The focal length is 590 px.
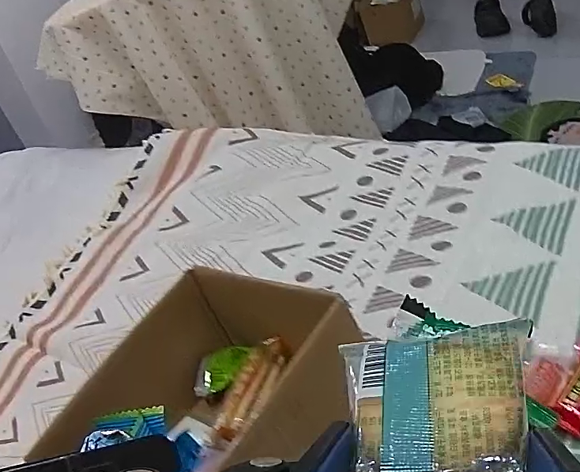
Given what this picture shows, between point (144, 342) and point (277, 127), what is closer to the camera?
point (144, 342)

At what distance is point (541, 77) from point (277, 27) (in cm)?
98.6

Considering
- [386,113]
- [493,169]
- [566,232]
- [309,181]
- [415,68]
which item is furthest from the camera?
[415,68]

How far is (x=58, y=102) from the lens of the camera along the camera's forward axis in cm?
172.1

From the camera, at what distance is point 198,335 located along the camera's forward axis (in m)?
0.46

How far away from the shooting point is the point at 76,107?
175.1cm

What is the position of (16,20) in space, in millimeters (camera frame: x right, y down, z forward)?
(-863, -647, 1570)

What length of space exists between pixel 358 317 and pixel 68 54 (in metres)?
0.73

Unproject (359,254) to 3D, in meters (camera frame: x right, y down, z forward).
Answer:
(0.064, 0.018, 0.545)

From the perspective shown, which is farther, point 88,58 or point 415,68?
point 415,68

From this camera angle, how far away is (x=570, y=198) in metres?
0.49

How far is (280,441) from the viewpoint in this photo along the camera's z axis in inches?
12.26

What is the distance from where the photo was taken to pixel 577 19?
1.79m

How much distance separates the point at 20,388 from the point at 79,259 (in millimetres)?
207

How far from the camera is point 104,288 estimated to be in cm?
69.1

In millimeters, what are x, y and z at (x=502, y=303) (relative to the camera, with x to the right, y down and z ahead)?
(162, 51, 427)

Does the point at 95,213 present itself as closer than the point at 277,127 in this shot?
Yes

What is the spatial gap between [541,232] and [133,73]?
29.85 inches

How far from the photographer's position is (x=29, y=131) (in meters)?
1.80

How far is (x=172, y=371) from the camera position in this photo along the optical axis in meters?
0.44

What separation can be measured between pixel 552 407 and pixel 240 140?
591mm

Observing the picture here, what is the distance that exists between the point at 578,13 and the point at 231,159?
1.65 meters

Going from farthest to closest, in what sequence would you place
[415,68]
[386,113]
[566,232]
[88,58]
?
1. [415,68]
2. [386,113]
3. [88,58]
4. [566,232]
